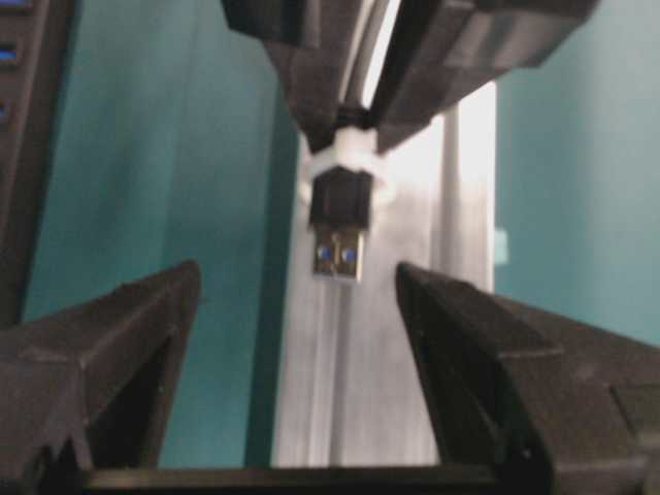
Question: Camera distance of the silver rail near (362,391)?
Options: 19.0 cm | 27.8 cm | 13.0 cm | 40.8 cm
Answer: 19.0 cm

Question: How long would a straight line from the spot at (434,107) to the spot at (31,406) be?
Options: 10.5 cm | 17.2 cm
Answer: 10.5 cm

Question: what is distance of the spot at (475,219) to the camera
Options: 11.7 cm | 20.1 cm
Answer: 20.1 cm

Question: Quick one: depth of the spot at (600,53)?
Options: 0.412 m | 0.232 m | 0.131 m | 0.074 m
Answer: 0.232 m

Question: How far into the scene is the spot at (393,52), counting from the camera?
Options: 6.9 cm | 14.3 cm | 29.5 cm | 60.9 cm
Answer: 14.3 cm

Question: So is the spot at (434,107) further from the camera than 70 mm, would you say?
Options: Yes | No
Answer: Yes

